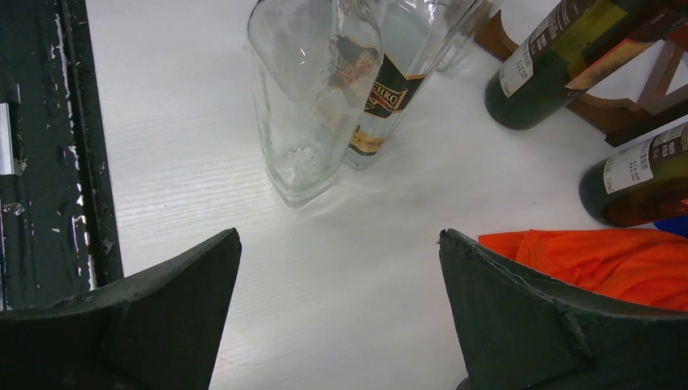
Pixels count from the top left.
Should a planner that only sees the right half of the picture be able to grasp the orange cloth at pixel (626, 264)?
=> yes
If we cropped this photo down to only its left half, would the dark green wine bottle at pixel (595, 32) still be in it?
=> no
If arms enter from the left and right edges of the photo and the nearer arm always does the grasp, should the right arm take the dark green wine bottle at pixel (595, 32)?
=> yes
